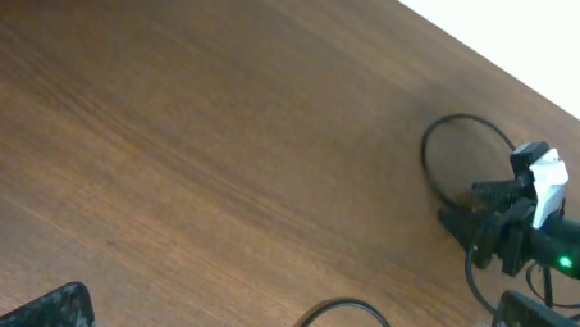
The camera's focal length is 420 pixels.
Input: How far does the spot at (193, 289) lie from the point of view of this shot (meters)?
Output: roughly 0.410 m
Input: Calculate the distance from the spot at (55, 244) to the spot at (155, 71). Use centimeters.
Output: roughly 21.2 cm
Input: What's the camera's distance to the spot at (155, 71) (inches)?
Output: roughly 19.0 in
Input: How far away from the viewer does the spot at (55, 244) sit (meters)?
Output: roughly 0.391 m
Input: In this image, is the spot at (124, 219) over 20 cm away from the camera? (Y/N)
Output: Y
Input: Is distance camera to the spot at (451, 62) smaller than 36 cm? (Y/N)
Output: N
